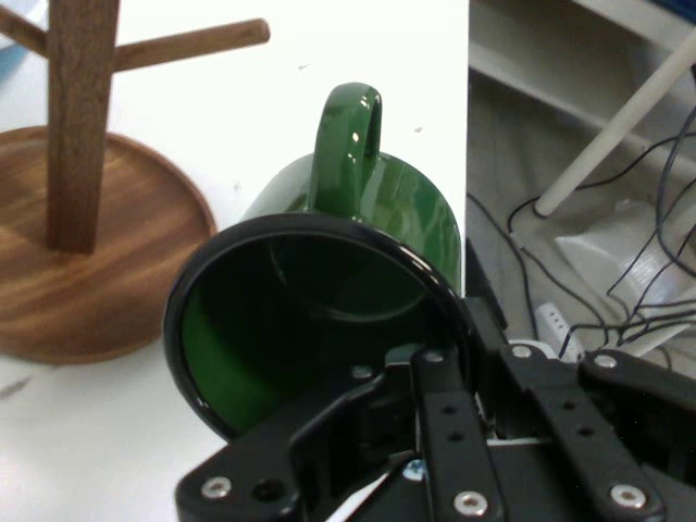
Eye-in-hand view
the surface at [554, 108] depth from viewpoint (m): 1.732
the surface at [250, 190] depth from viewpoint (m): 0.448
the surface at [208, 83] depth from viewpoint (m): 0.489
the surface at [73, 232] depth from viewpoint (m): 0.347
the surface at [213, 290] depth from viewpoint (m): 0.210
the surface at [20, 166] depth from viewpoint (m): 0.373
